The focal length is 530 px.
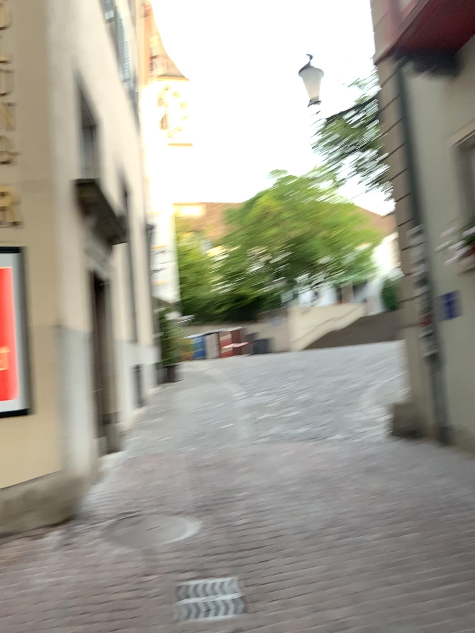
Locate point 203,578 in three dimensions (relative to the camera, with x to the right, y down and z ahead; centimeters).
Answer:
(-23, 169, 341)

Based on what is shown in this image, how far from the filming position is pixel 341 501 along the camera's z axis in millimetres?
4477

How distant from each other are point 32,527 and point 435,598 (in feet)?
10.2

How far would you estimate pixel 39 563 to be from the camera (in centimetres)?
370

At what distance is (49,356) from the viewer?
4.72 metres

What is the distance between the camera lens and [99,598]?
3.19m

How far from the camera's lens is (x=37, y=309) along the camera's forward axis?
4.71m

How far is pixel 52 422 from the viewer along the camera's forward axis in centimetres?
473

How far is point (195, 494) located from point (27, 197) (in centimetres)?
312

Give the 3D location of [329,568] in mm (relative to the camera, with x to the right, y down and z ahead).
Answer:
(576, 1616, 3377)

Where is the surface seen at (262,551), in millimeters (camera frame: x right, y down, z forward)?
(167, 1662, 3727)

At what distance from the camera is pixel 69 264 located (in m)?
4.82

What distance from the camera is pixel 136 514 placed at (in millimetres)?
4543

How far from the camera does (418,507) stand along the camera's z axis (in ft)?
13.8
